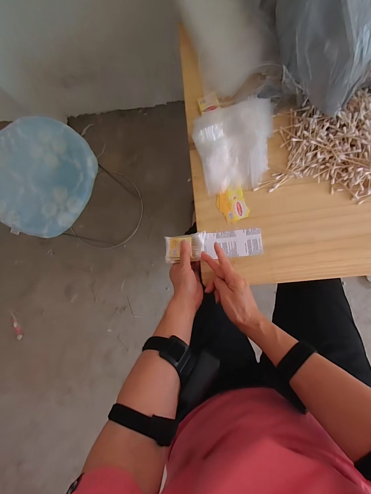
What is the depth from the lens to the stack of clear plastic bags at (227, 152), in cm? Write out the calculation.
Edges: (250, 98), (250, 188)
Real size across the line of sight ≈ 17.6 cm
Size in pixels = 188 − 98 = 90 px
Focal length ≈ 230 px
Distance from the camera = focal length × real size ÷ size in pixels = 230 × 17.6 ÷ 90 = 45.0 cm
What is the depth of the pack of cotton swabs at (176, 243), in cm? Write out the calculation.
Edges: (165, 246), (203, 246)
Real size across the line of sight ≈ 7.5 cm
Size in pixels = 203 − 165 = 38 px
Distance from the camera = focal length × real size ÷ size in pixels = 230 × 7.5 ÷ 38 = 45.4 cm
